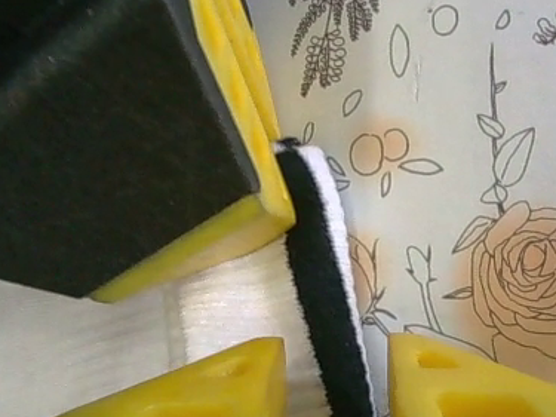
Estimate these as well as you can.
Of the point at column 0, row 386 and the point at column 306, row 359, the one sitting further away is the point at column 0, row 386.
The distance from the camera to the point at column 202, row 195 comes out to 83 mm.
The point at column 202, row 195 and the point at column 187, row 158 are 7 mm apart.
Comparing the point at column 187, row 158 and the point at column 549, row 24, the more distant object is the point at column 549, row 24.
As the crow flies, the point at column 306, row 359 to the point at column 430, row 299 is 28 mm.
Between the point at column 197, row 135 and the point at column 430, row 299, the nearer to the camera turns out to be the point at column 197, row 135.
